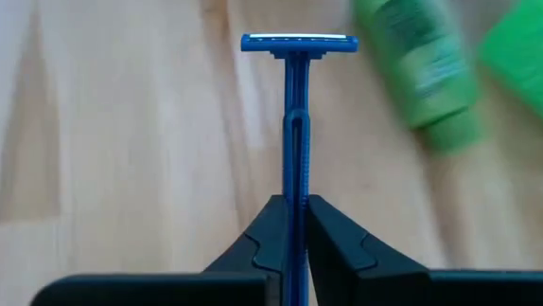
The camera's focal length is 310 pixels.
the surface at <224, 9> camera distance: 164 mm
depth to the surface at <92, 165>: 143 mm
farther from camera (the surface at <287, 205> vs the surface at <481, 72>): the surface at <481, 72>
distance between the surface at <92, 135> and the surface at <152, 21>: 66 mm
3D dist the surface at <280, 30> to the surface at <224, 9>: 32 mm
